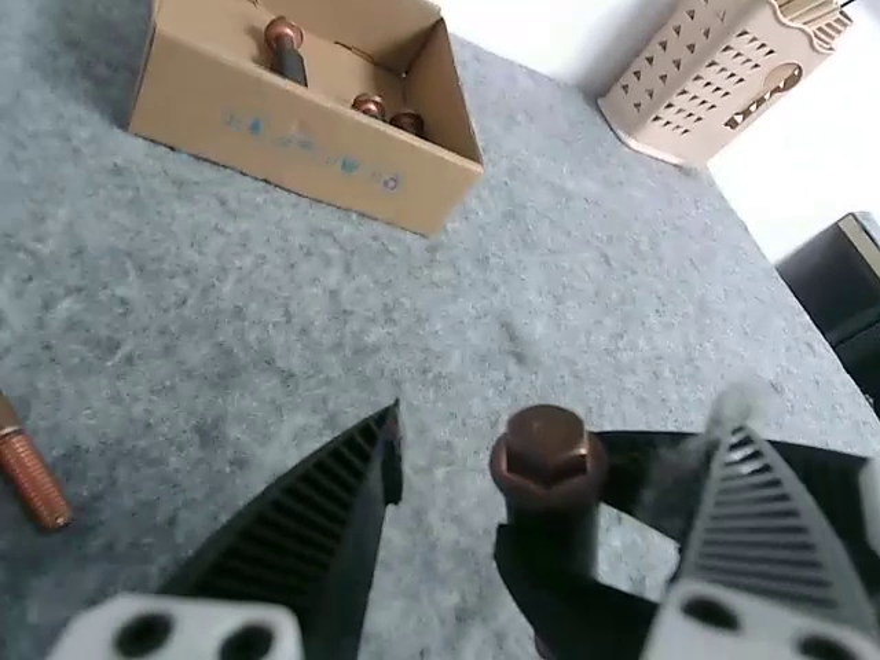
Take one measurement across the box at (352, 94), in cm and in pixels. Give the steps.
Real size ~ 15.3 cm
Edges: (150, 29), (475, 134)
Size in the image = sqrt((475 - 150)**2 + (134 - 29)**2) = 342 px
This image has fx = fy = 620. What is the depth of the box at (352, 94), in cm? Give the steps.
Depth = focal length * real size / size in the image = 620 * 15.3 / 342 = 27.7 cm
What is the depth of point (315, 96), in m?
0.25
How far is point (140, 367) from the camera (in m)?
0.20
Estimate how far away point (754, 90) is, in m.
0.58
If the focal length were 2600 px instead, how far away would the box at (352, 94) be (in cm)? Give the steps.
Depth = focal length * real size / size in the image = 2600 * 15.3 / 342 = 116.3 cm
